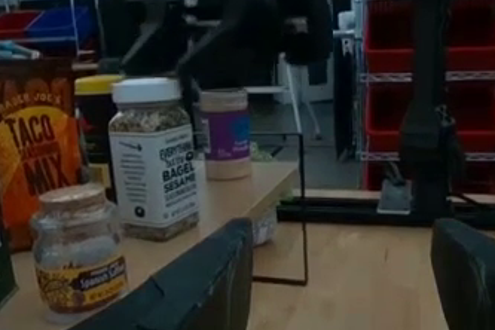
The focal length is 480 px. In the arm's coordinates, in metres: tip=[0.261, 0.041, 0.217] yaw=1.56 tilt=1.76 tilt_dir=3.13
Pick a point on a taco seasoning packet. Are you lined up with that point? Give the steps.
Taco seasoning packet: at (15, 91)
Where the gripper would land if it went straight down: below the picture
Error right in the picture ≈ -0.177 m
Error up in the picture ≈ 0.176 m
Picture right, in the arm's axes = (cos(yaw), sin(yaw)) = (cos(1.56), sin(1.56)) = (0.011, 1.000)
Picture up, in the arm's axes = (-sin(yaw), cos(yaw)) = (-1.000, 0.011)
Move = error right × picture right + error up × picture up = -0.177 × (0.011, 1.000) + 0.176 × (-1.000, 0.011) = (-0.178, -0.175) m
Goal = tip + move = (0.261, 0.041) + (-0.178, -0.175) = (0.083, -0.134) m
Length of the move = √((-0.178)² + (-0.175)²) = 0.250 m
Lined up (within 0.02 m)? 0.250 ≥ 0.02, so no
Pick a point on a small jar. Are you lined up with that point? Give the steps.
Small jar: at (78, 251)
Where the gripper would land if it went straight down: below the picture
Error right in the picture ≈ -0.111 m
Error up in the picture ≈ 0.101 m
Picture right, in the arm's axes = (cos(yaw), sin(yaw)) = (cos(1.56), sin(1.56)) = (0.011, 1.000)
Picture up, in the arm's axes = (-sin(yaw), cos(yaw)) = (-1.000, 0.011)
Move = error right × picture right + error up × picture up = -0.111 × (0.011, 1.000) + 0.101 × (-1.000, 0.011) = (-0.102, -0.110) m
Goal = tip + move = (0.261, 0.041) + (-0.102, -0.110) = (0.159, -0.069) m
Length of the move = √((-0.102)² + (-0.110)²) = 0.150 m
Lined up (within 0.02 m)? 0.150 ≥ 0.02, so no
